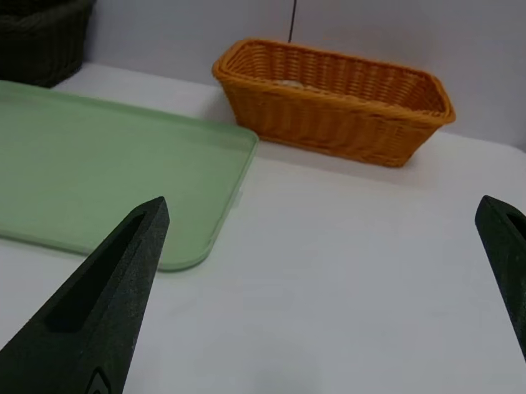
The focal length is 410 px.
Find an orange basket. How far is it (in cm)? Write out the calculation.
Position in the image: (332, 118)
Endpoints: (213, 76), (441, 127)
Size in pixels = √((441 - 213)² + (127 - 76)²) = 234 px
Actual size ≈ 26.8 cm
Distance from the camera = focal length · actual size / size in pixels = 410 · 26.8 / 234 = 47.0 cm
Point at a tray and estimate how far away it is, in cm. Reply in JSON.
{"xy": [39, 162], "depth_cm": 41.8}
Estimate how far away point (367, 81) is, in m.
0.600
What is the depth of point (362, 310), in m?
0.324
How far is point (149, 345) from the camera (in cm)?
27.0
